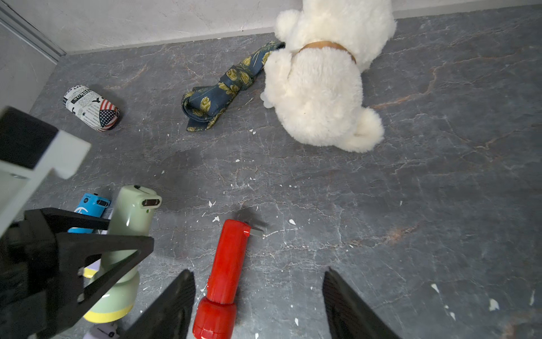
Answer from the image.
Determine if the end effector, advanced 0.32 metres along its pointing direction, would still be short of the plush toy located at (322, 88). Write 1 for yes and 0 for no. 0
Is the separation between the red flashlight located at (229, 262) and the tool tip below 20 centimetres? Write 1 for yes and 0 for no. 1
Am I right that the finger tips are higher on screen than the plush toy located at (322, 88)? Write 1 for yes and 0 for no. 0.
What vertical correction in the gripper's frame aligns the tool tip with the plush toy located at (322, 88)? The gripper's vertical error to the plush toy located at (322, 88), expressed in its own frame, is 7.1 centimetres up.
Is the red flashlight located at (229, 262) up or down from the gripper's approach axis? To aim directly at the red flashlight located at (229, 262), the end effector must shift, in its own frame, down.
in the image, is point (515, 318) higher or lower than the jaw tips In the image, point (515, 318) appears lower than the jaw tips.
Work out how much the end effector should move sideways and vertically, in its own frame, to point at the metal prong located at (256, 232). In the end effector's frame, pointing the fingers straight at the metal prong located at (256, 232) calls for a shift of 0.8 centimetres left and 8.6 centimetres down.
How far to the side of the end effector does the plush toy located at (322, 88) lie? For the plush toy located at (322, 88): 6.2 centimetres right.
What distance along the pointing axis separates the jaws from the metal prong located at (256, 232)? Roughly 12.1 centimetres ahead of the tips.
